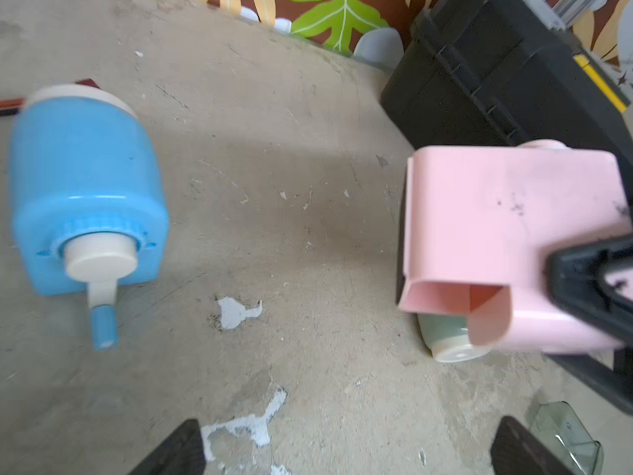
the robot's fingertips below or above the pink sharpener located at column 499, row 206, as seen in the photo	below
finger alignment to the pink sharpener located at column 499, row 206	right by 52 mm; up by 46 mm
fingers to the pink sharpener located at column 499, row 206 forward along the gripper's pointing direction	51 mm
